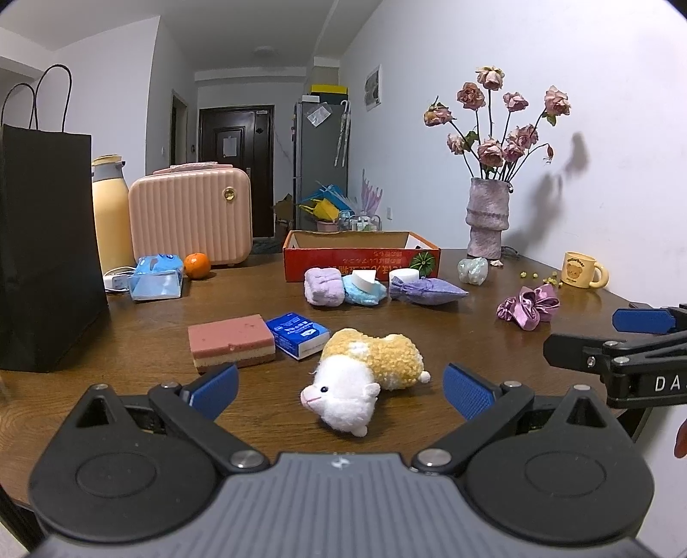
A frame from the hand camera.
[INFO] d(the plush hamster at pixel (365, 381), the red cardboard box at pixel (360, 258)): 40.3 cm
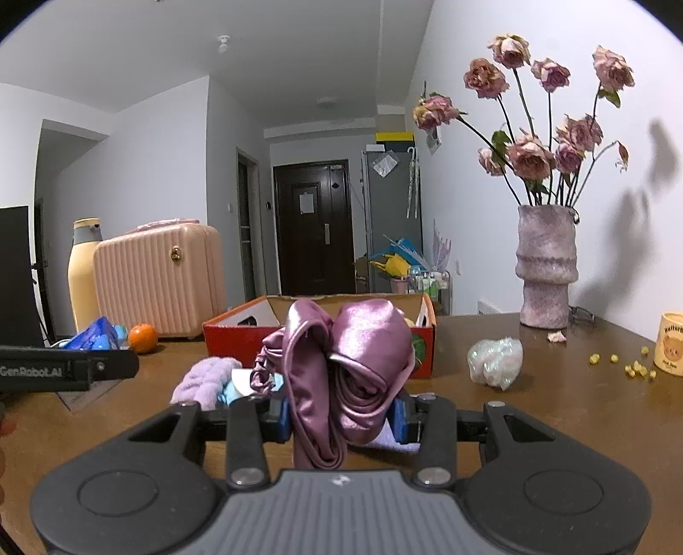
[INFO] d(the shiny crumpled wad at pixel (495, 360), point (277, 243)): 481.1 cm
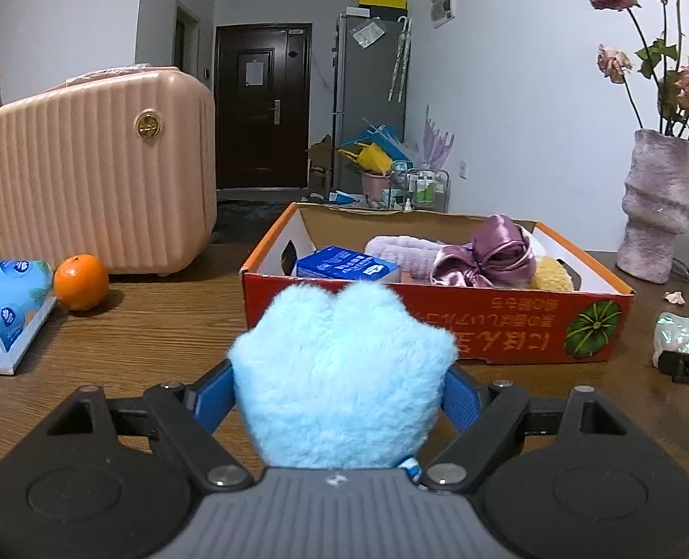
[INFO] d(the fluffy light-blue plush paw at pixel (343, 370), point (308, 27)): 477.8 cm
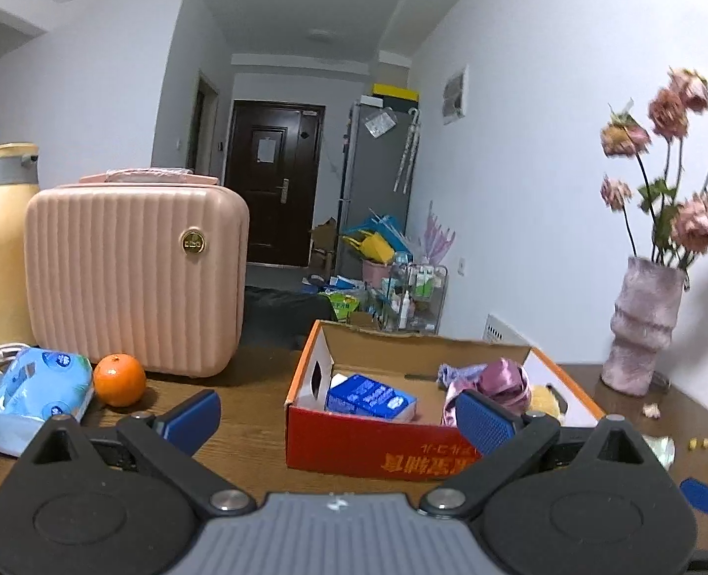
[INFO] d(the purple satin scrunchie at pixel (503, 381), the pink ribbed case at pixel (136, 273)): 40.7 cm
